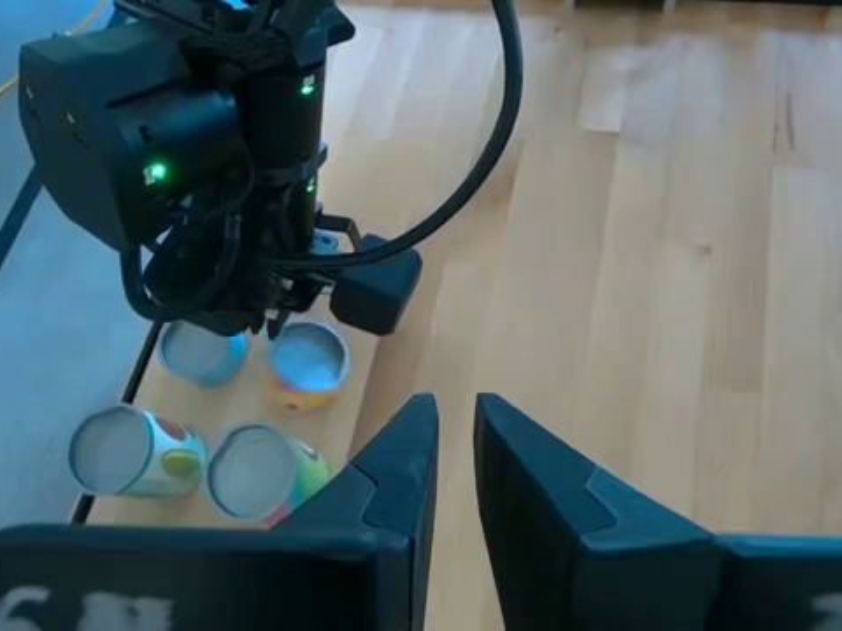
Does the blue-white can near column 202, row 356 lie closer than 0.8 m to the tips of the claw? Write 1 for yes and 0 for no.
1
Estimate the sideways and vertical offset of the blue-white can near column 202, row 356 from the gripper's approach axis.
0.176 m to the left; 0.134 m down
